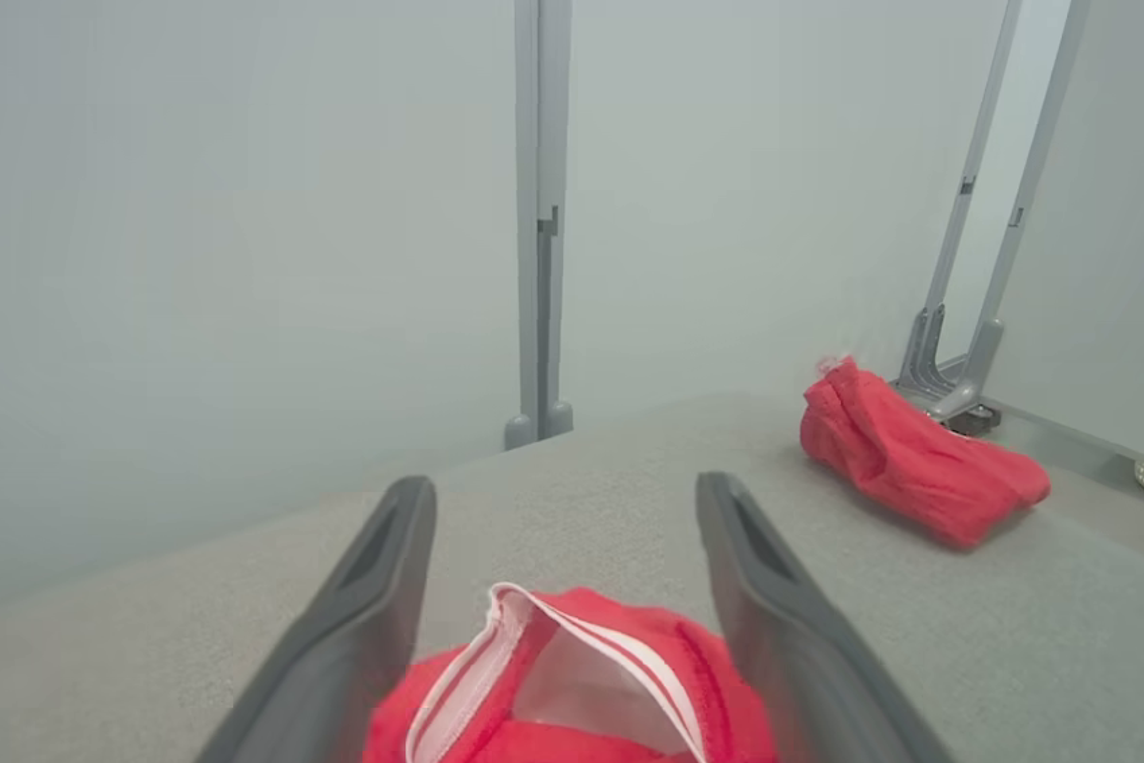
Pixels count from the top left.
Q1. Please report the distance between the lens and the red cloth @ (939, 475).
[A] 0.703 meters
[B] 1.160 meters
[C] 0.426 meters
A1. C

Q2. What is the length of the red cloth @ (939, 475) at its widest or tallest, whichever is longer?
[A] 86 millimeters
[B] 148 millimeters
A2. B

